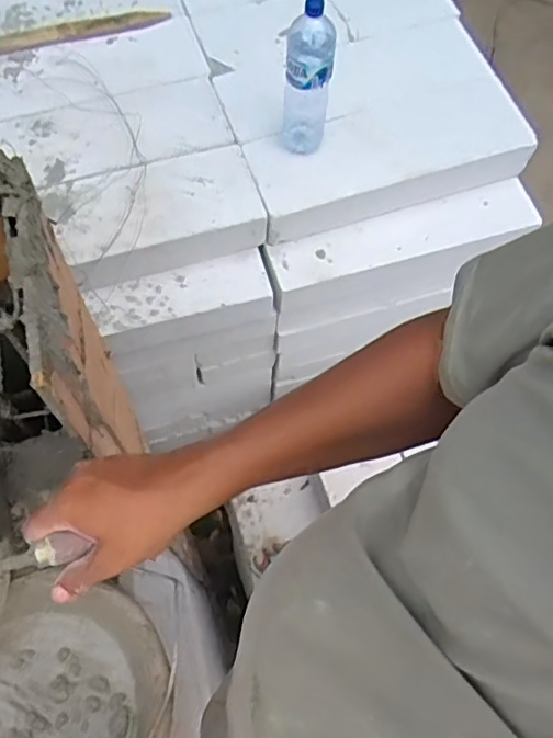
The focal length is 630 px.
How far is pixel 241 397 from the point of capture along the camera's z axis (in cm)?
174.4

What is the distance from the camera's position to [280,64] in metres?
1.340

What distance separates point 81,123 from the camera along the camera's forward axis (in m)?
1.283

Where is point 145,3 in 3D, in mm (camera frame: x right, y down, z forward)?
(-299, -829, 1424)

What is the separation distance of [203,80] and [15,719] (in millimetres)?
1241

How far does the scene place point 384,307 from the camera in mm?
1498

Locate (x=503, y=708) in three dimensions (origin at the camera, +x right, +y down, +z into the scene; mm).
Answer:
(84, 126, 237)

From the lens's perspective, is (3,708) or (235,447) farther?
(3,708)

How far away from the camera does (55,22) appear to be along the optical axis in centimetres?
137.7

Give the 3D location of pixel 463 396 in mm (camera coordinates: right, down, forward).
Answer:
(118, 17, 408)

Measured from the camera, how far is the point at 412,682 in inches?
11.11

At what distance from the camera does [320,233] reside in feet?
4.354

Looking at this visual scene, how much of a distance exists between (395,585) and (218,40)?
1.365 m

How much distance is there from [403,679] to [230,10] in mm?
1483

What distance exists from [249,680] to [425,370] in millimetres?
239

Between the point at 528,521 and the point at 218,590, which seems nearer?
the point at 528,521

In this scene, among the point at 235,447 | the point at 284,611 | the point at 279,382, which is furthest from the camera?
the point at 279,382

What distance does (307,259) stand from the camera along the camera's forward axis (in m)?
1.319

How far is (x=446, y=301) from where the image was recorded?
155.5cm

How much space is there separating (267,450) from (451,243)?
101.3 centimetres

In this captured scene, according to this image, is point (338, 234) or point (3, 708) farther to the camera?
point (338, 234)

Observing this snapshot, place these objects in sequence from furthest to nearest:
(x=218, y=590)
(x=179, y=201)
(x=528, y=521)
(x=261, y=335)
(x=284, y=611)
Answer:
(x=218, y=590), (x=261, y=335), (x=179, y=201), (x=284, y=611), (x=528, y=521)

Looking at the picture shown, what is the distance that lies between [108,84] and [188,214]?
350 mm
